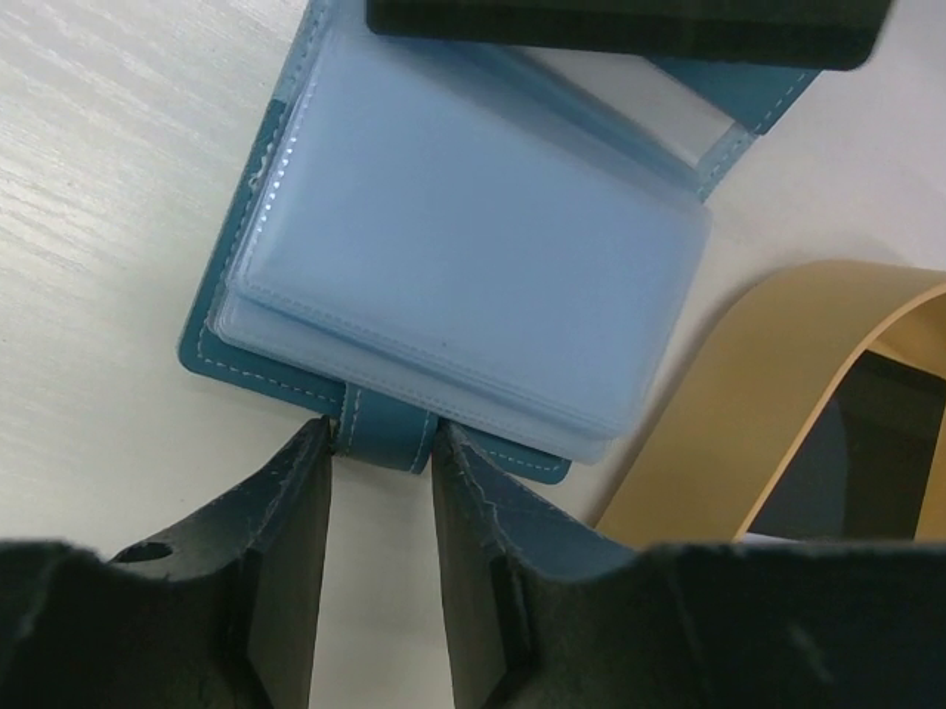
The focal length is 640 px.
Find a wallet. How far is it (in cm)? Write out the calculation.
Location: (460, 244)
Edges: (254, 142), (682, 302)
Span in pixels = √((682 - 254)² + (302 - 142)²) = 457 px
True span ≈ 10.1 cm
Depth = focal length × true span / span in pixels = 640 × 10.1 / 457 = 14.1 cm
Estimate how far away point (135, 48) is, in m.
0.120
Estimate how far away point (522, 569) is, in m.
0.064
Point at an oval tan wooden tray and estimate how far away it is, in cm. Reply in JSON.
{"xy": [834, 309], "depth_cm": 14.1}
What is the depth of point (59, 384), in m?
0.134
